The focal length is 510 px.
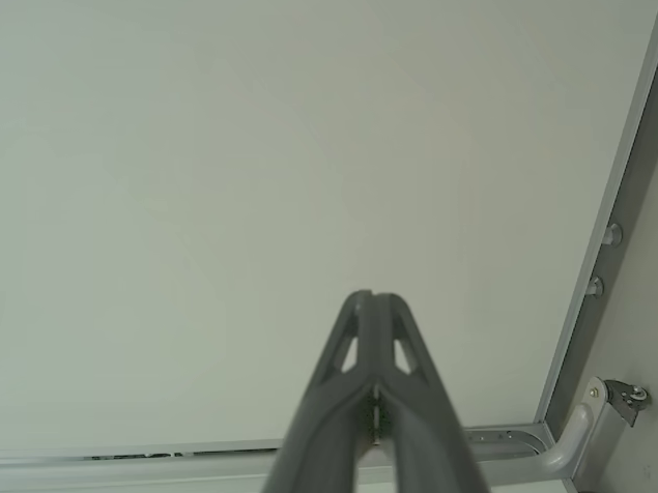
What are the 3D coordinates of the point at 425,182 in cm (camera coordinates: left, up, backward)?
(-13.1, 8.5, -68.0)

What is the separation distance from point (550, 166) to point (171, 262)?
531 millimetres

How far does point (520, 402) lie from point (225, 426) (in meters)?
0.53

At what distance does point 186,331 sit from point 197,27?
42.4 centimetres

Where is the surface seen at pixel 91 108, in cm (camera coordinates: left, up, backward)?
(27.1, 15.8, -60.4)

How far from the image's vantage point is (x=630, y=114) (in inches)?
25.12

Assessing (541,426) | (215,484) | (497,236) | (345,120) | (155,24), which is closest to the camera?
(155,24)

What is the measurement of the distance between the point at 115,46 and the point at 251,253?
29.7cm

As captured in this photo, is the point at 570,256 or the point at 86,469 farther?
the point at 86,469

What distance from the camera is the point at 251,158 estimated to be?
649mm

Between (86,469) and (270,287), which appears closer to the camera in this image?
(270,287)

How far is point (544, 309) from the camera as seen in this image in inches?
31.31

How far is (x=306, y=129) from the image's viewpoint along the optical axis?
63.8 centimetres

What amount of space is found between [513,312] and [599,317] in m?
0.17

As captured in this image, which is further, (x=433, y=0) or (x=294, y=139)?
(x=294, y=139)

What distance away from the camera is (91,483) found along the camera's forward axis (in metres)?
0.83

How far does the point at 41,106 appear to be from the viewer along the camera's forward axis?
23.55 inches

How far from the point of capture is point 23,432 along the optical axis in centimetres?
85.1

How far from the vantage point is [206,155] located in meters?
0.64

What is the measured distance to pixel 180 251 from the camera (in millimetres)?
703

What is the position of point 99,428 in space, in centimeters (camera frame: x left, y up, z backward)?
(38.1, -30.5, -85.8)

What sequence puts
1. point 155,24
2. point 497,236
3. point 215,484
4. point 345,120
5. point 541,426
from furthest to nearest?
point 541,426, point 215,484, point 497,236, point 345,120, point 155,24

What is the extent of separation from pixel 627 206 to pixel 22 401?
99.7 centimetres
